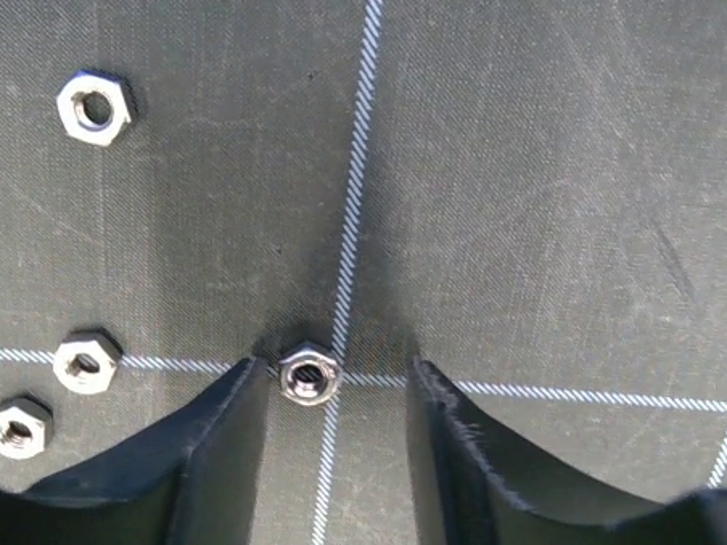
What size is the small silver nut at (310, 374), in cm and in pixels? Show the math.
Physical size ≈ 1.4 cm
Endpoints: (280, 374), (340, 374)
Size in pixels = 340 − 280 = 60 px
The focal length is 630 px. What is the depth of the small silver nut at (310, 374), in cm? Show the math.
Depth = focal length × physical size / size in pixels = 630 × 1.4 / 60 = 14.7 cm
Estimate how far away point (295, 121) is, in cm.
13.2
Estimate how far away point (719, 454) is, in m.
0.165
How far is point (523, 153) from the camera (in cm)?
13.6
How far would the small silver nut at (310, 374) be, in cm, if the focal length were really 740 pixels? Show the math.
Depth = focal length × physical size / size in pixels = 740 × 1.4 / 60 = 17.3 cm
